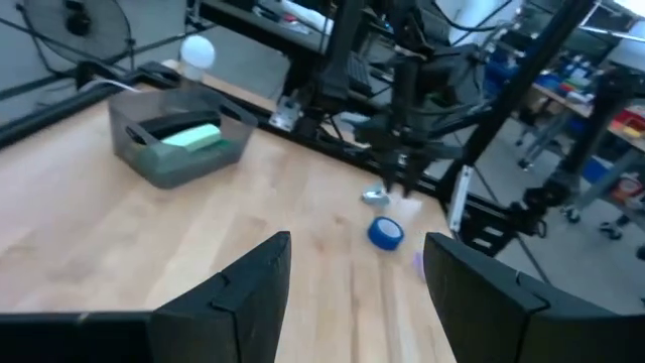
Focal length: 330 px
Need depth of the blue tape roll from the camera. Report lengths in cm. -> 55.1
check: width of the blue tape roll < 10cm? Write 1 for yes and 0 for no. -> 1
